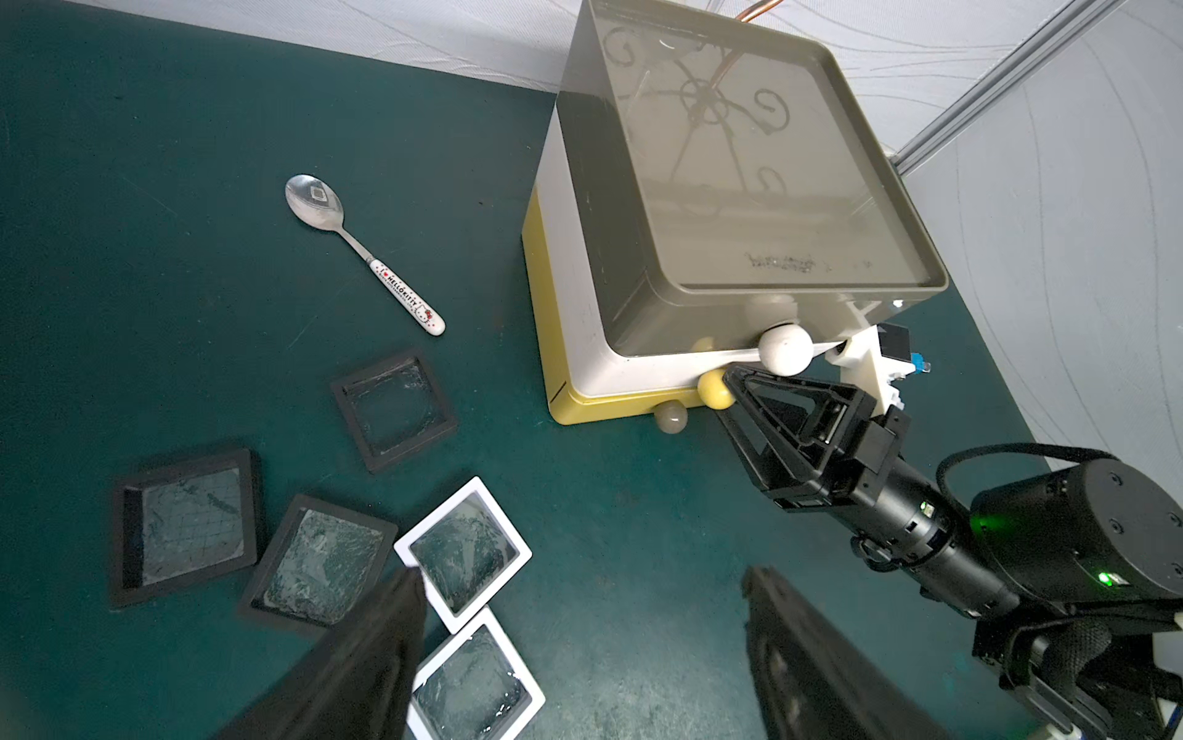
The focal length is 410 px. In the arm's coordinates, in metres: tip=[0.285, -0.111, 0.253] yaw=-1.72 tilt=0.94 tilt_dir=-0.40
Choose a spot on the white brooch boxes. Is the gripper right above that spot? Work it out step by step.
White brooch boxes: pixel (465, 555)
Going straight down, the gripper lands at: (482, 573)
Offset right in the picture ≈ -0.014 m
Offset up in the picture ≈ 0.012 m
Picture right, in the arm's axes = (cos(yaw), sin(yaw)) = (cos(-1.72), sin(-1.72)) = (-0.149, -0.989)
Picture up, in the arm's axes = (-sin(yaw), cos(yaw)) = (0.989, -0.149)
Move = offset right × picture right + offset up × picture up = -0.014 × (-0.149, -0.989) + 0.012 × (0.989, -0.149) = (0.014, 0.012) m
Goal = tip + move = (0.285, -0.111) + (0.014, 0.012) = (0.299, -0.099) m
Distance to move = √(0.014² + 0.012²) = 0.018 m
Lined up (within 0.02 m)? 0.018 < 0.02, so yes
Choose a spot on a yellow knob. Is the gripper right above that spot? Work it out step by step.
Yellow knob: pixel (710, 388)
Going straight down, the gripper lands at: (482, 573)
Offset right in the picture ≈ 0.136 m
Offset up in the picture ≈ 0.111 m
Picture right, in the arm's axes = (cos(yaw), sin(yaw)) = (cos(-1.72), sin(-1.72)) = (-0.149, -0.989)
Picture up, in the arm's axes = (-sin(yaw), cos(yaw)) = (0.989, -0.149)
Move = offset right × picture right + offset up × picture up = 0.136 × (-0.149, -0.989) + 0.111 × (0.989, -0.149) = (0.090, -0.151) m
Goal = tip + move = (0.285, -0.111) + (0.090, -0.151) = (0.375, -0.262) m
Distance to move = √(0.090² + (-0.151)²) = 0.176 m
Lined up (within 0.02 m)? 0.176 ≥ 0.02, so no
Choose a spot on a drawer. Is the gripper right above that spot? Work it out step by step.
Drawer: pixel (737, 161)
Going straight down, the gripper lands at: (482, 573)
Offset right in the picture ≈ 0.097 m
Offset up in the picture ≈ 0.194 m
Picture right, in the arm's axes = (cos(yaw), sin(yaw)) = (cos(-1.72), sin(-1.72)) = (-0.149, -0.989)
Picture up, in the arm's axes = (-sin(yaw), cos(yaw)) = (0.989, -0.149)
Move = offset right × picture right + offset up × picture up = 0.097 × (-0.149, -0.989) + 0.194 × (0.989, -0.149) = (0.177, -0.125) m
Goal = tip + move = (0.285, -0.111) + (0.177, -0.125) = (0.462, -0.236) m
Distance to move = √(0.177² + (-0.125)²) = 0.217 m
Lined up (within 0.02 m)? 0.217 ≥ 0.02, so no
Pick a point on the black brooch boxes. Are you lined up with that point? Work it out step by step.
Black brooch boxes: pixel (184, 525)
Going straight down, the gripper lands at: (482, 573)
Offset right in the picture ≈ -0.187 m
Offset up in the picture ≈ 0.027 m
Picture right, in the arm's axes = (cos(yaw), sin(yaw)) = (cos(-1.72), sin(-1.72)) = (-0.149, -0.989)
Picture up, in the arm's axes = (-sin(yaw), cos(yaw)) = (0.989, -0.149)
Move = offset right × picture right + offset up × picture up = -0.187 × (-0.149, -0.989) + 0.027 × (0.989, -0.149) = (0.055, 0.181) m
Goal = tip + move = (0.285, -0.111) + (0.055, 0.181) = (0.340, 0.070) m
Distance to move = √(0.055² + 0.181²) = 0.189 m
Lined up (within 0.02 m)? 0.189 ≥ 0.02, so no
